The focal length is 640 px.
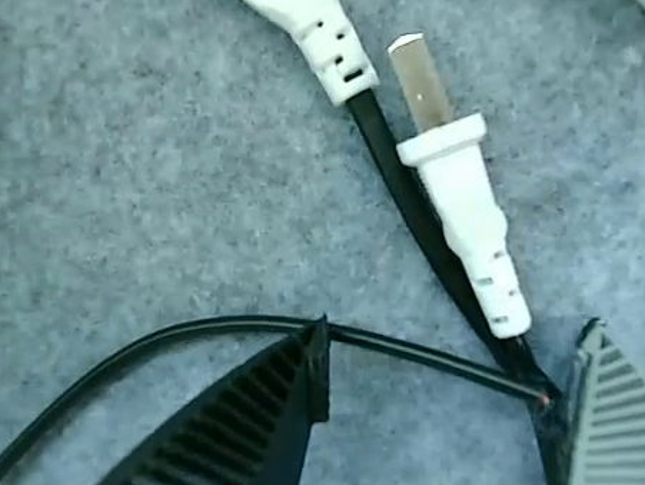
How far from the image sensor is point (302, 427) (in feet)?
0.38

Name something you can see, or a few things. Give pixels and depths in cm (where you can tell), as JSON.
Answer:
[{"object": "grey carpeted tabletop", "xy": [75, 165], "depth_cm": 13.9}, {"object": "thin black cable", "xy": [189, 332]}]

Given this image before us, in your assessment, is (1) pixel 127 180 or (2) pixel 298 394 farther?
(1) pixel 127 180

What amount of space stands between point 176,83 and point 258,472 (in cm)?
8.0

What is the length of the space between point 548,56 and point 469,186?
0.03m

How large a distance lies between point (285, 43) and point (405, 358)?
6.5 centimetres

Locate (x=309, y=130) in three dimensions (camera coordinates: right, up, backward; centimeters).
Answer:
(-0.2, 2.2, -12.7)

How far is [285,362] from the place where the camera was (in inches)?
4.53

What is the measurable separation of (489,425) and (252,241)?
0.192 ft

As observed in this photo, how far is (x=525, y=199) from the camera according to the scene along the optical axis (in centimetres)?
11.8

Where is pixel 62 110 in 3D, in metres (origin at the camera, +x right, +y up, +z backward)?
(-0.054, 0.027, -0.139)

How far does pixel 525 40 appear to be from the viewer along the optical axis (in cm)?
11.7

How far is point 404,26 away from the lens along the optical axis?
0.12 metres

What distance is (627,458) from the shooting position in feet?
0.28

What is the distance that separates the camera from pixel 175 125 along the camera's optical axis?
134mm

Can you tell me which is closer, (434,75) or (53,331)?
(434,75)

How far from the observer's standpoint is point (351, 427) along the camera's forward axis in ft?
0.42

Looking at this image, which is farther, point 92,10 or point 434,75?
point 92,10
